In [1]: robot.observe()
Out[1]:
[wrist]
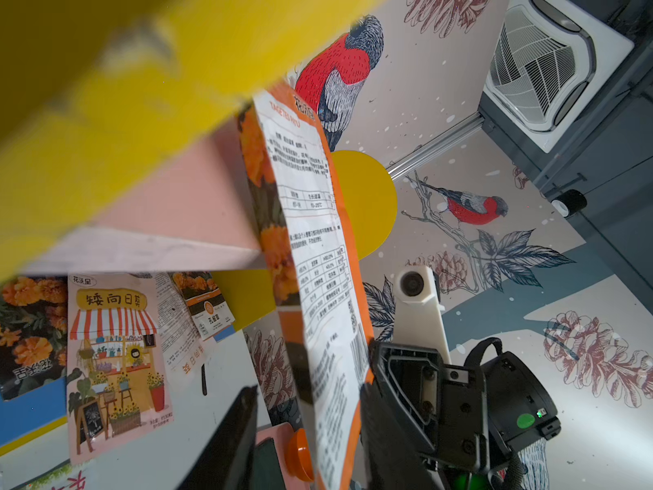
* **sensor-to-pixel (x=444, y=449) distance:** 192 millimetres.
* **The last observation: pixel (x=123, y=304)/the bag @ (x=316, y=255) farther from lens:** Pixel (x=123, y=304).
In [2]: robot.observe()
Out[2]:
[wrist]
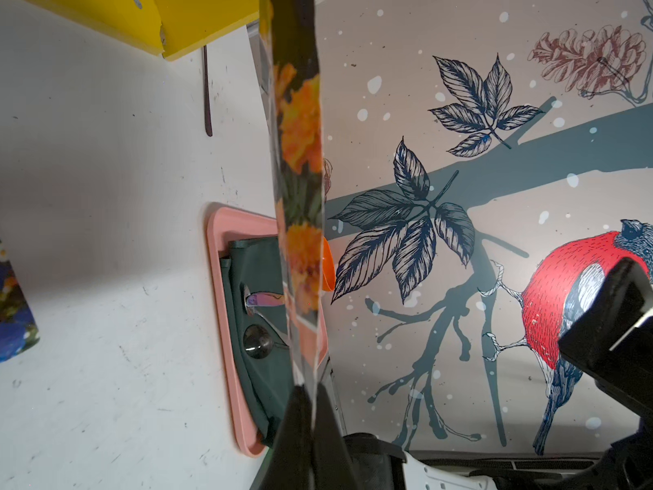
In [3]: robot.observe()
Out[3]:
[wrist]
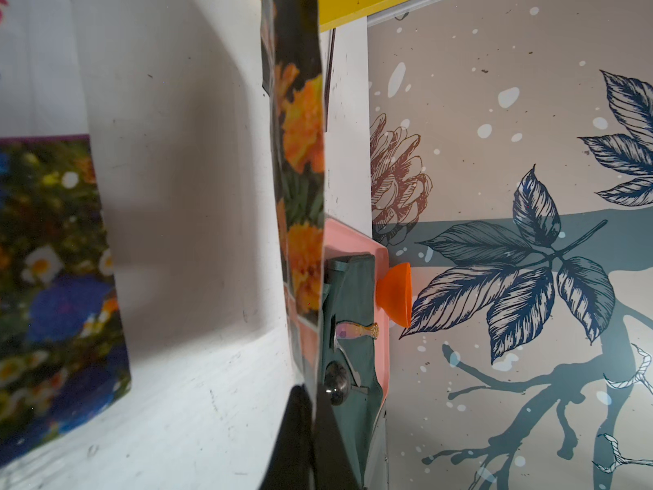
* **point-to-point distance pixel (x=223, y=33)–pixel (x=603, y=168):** 586 millimetres.
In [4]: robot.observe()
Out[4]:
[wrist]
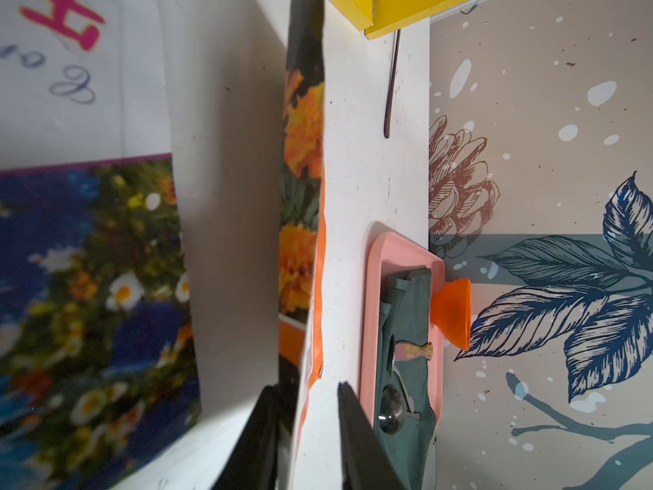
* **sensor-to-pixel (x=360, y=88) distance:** 234 millimetres.
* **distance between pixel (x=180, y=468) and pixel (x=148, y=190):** 93 millimetres.
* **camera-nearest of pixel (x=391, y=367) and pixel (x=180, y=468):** Pixel (x=180, y=468).
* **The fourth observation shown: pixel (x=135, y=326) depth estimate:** 80 millimetres.
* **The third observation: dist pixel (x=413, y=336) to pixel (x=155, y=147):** 578 millimetres.
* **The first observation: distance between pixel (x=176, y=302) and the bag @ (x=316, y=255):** 399 millimetres.
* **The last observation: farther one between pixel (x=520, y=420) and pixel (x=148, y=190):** Pixel (x=520, y=420).
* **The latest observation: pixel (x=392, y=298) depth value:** 256 millimetres.
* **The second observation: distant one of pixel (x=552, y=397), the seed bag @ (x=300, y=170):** Pixel (x=552, y=397).
